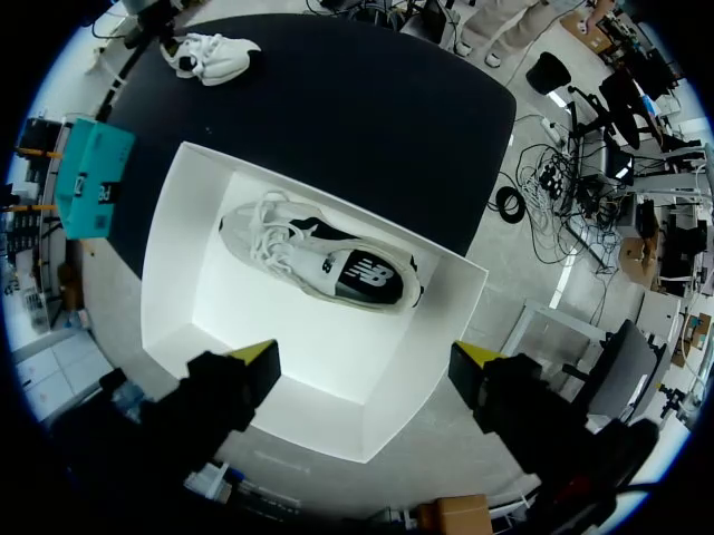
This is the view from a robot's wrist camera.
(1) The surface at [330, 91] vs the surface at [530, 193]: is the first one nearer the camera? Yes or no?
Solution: Yes.
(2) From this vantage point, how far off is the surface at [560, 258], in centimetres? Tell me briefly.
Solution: Around 109.8 cm.
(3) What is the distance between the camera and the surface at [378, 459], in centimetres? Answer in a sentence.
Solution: I'd estimate 127.9 cm.
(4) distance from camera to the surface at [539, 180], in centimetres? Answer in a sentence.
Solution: The depth is 103.6 cm.
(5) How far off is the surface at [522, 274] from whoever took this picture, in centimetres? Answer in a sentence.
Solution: I'd say 111.8 cm.
